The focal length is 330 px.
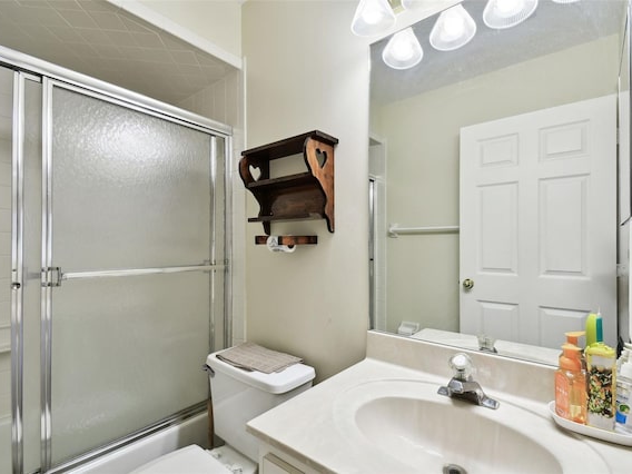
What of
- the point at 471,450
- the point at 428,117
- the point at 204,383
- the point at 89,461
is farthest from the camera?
the point at 204,383

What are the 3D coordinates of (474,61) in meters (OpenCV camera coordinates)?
(0.46, -0.51, 0.94)

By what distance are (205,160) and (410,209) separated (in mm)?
1042

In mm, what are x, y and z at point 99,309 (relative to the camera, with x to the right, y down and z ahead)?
(-829, 280, 1273)

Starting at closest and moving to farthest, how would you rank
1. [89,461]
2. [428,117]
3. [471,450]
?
[471,450]
[428,117]
[89,461]

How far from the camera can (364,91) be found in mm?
1159

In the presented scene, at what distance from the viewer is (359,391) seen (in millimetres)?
867

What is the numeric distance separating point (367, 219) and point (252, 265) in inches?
25.6

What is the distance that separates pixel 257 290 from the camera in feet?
4.98

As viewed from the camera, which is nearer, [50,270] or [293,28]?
[50,270]

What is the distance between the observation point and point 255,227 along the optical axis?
1.53m

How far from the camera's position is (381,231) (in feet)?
3.68

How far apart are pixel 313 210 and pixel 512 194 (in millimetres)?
661

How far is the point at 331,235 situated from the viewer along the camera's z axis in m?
1.24

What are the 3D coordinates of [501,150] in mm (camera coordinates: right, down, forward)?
(506, -235, 881)

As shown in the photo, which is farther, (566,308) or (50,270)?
(50,270)

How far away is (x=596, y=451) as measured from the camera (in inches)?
23.3

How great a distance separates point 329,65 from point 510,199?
83 centimetres

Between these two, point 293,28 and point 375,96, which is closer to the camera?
point 375,96

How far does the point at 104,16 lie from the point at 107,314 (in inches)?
44.6

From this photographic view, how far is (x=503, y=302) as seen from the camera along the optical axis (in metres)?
0.88

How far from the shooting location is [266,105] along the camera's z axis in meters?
1.49

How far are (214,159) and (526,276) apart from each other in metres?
1.40
